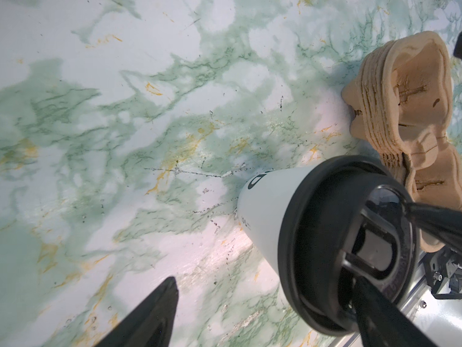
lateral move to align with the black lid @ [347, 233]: Right by 3.6 centimeters.
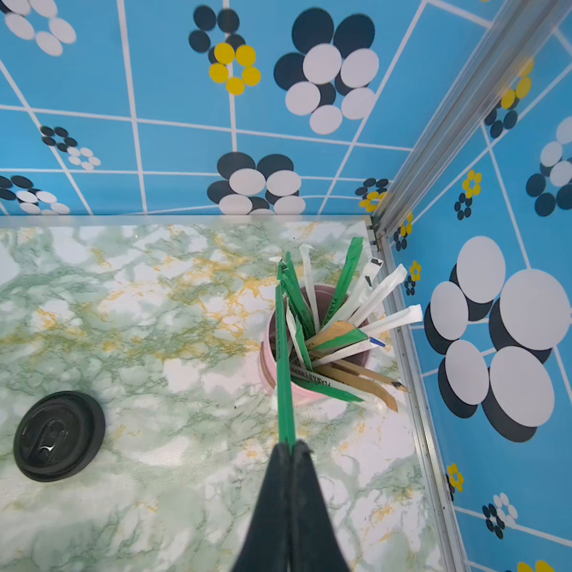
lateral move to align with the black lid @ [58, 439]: Left by 25.3 centimeters.
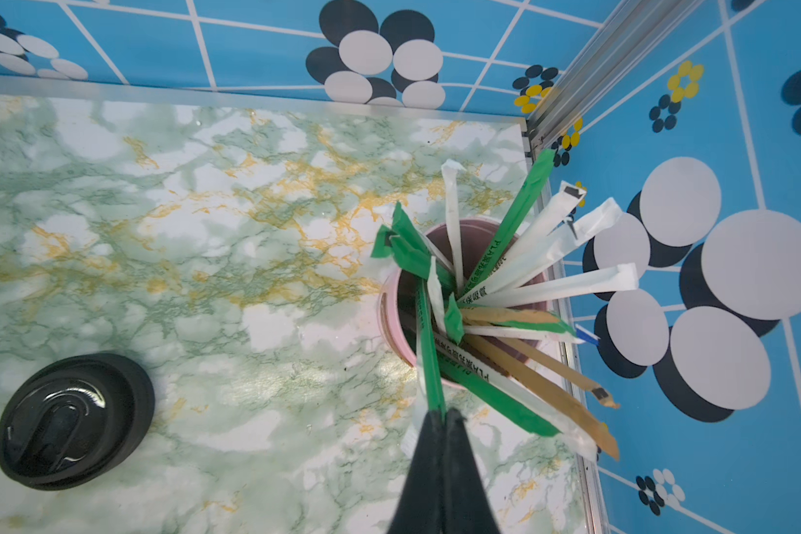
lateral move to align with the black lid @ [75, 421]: Left by 26.6 centimeters.
